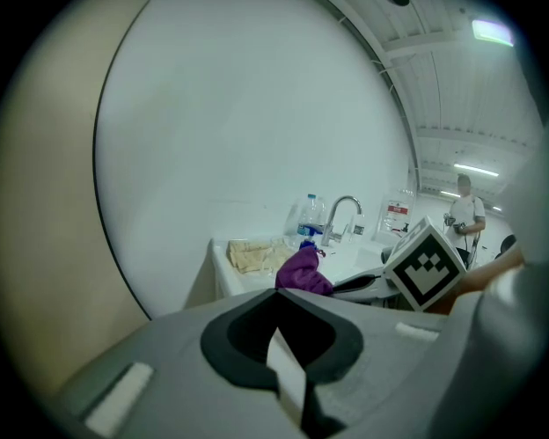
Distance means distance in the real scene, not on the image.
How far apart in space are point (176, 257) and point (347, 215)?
95.5 cm

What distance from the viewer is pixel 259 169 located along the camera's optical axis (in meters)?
0.437

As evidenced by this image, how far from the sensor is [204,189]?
0.361m

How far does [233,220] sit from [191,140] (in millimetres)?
275

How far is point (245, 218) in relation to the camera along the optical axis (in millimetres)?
452

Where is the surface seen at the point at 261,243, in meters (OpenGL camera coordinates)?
(-0.044, -0.082, -0.448)

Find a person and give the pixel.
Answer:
(467, 212)

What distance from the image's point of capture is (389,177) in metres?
1.207

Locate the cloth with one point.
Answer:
(302,272)

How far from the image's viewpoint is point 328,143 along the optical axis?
57.7 centimetres

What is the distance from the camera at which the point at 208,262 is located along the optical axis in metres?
0.415

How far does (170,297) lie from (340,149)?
40.01 inches

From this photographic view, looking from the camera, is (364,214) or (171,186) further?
(364,214)

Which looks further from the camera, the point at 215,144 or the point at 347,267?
the point at 347,267

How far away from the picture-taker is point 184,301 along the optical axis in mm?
388

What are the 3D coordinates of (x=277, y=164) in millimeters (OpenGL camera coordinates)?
(11, 200, -467)

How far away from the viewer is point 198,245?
38.6cm

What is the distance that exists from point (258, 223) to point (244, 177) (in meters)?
0.172

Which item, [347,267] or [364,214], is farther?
[364,214]
